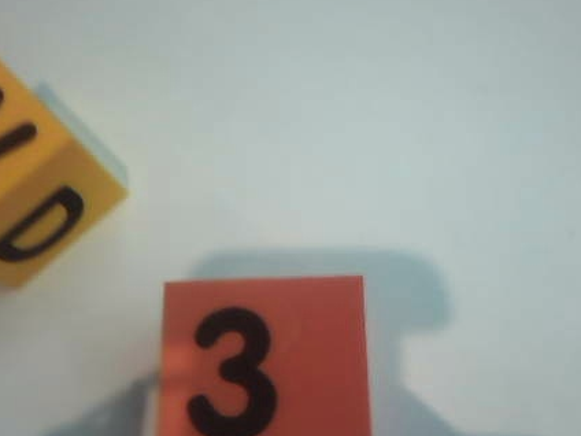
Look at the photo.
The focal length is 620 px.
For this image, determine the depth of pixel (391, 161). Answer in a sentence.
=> It's 21.5 centimeters away.
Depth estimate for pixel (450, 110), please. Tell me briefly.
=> 21.9 centimeters.
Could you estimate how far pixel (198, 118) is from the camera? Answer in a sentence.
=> It's about 22.7 centimeters away.
